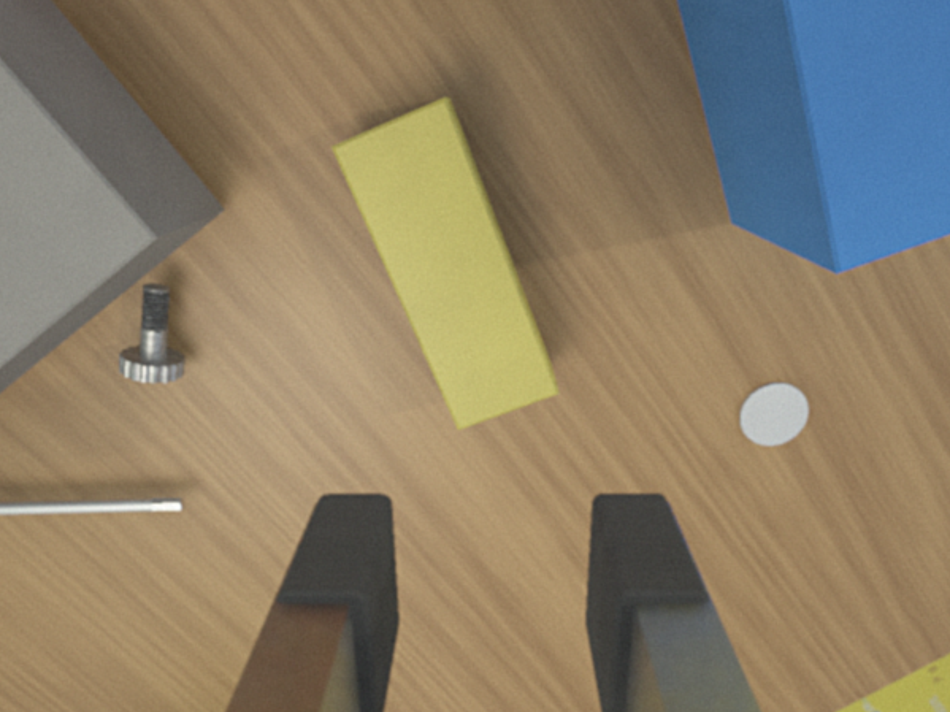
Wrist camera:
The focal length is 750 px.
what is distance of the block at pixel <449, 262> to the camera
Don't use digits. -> Twenty-one centimetres
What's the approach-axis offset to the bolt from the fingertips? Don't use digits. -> Twelve centimetres
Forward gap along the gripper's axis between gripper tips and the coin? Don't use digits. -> Fourteen centimetres
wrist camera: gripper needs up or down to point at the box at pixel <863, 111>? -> Up
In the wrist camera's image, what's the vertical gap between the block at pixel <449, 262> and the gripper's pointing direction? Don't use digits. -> Up by two centimetres
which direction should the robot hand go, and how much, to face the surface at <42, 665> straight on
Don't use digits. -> Left by eighteen centimetres, down by fourteen centimetres
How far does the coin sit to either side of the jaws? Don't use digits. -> Right by ten centimetres
